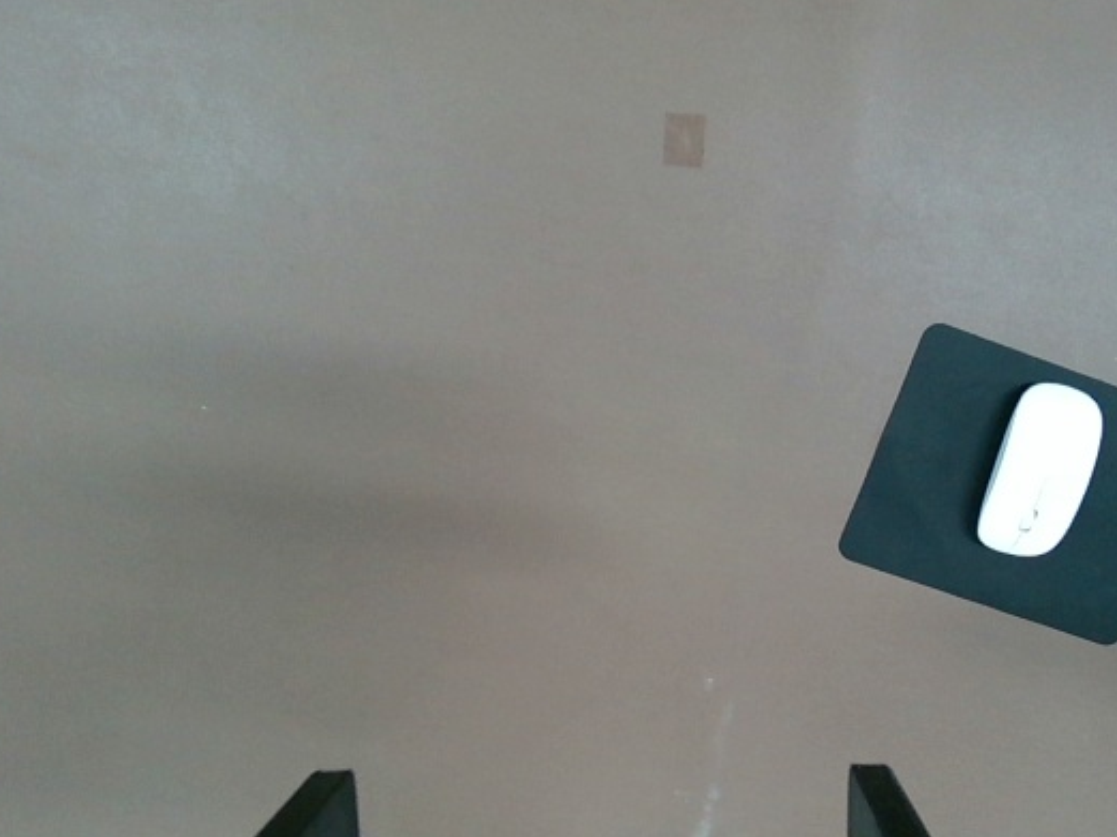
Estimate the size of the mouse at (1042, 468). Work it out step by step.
Physical size ≈ 11.0 cm
Opposite edges: (1013, 554), (1071, 389)
Apparent size = √((1071 − 1013)² + (554 − 389)²) = 175 px
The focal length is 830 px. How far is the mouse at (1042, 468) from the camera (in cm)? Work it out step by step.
Depth = focal length × physical size ÷ apparent size = 830 × 11.0 ÷ 175 = 52.2 cm
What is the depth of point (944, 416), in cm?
52.7
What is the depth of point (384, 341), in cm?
51.9
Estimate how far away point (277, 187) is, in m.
0.499
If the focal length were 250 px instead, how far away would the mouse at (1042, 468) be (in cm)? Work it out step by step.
Depth = focal length × physical size ÷ apparent size = 250 × 11.0 ÷ 175 = 15.7 cm
